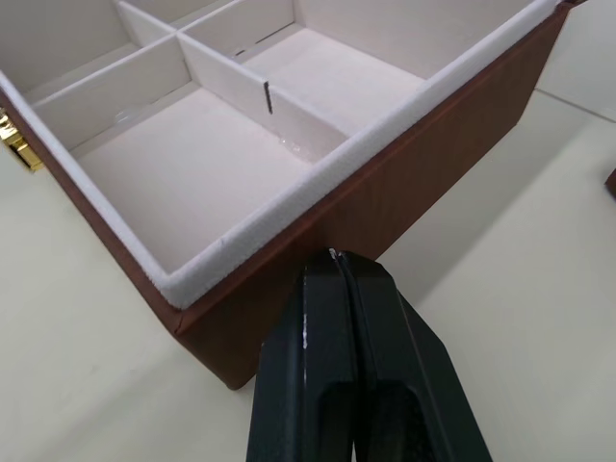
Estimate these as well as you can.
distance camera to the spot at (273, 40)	22 centimeters
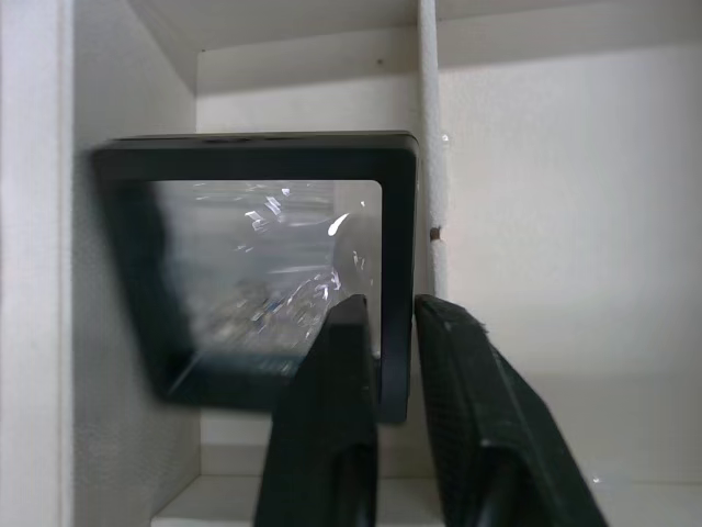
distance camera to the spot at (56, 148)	10 centimeters
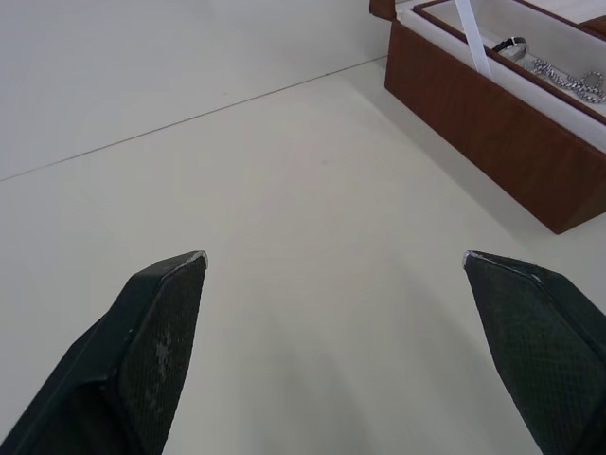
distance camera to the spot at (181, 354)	8 centimeters
